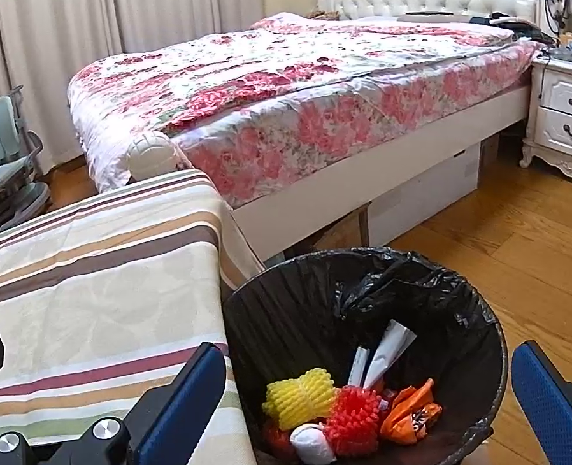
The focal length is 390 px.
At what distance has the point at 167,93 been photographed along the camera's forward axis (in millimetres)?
926

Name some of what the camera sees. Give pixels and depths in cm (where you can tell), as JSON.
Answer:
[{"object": "white wad", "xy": [313, 444], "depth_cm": 32.4}, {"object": "floral bed", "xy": [304, 99], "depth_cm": 85.1}, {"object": "yellow foam net", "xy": [299, 392]}, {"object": "red foam net", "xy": [357, 420]}, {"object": "black bag", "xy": [469, 334], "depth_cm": 32.3}, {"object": "orange wrapper", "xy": [409, 414], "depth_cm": 31.4}]

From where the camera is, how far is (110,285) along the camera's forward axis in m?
0.33

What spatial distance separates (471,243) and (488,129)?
1.664 ft

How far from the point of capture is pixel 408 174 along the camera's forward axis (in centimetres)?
117.9

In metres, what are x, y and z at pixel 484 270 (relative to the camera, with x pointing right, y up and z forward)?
(0.621, -0.120, 1.123)

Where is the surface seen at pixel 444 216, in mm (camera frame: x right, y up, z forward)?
(595, 64, 1400)

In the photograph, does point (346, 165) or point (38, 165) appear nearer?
point (346, 165)

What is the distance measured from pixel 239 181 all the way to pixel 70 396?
64.1cm

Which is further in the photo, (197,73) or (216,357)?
(197,73)

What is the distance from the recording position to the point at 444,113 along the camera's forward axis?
1.15 m

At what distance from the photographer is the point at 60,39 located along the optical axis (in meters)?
2.21

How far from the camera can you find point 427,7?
1995mm

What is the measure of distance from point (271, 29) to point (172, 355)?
2460 mm

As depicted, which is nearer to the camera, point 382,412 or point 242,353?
point 382,412

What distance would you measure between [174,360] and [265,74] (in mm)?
823

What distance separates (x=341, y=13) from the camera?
101.93 inches

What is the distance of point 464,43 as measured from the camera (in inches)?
49.93
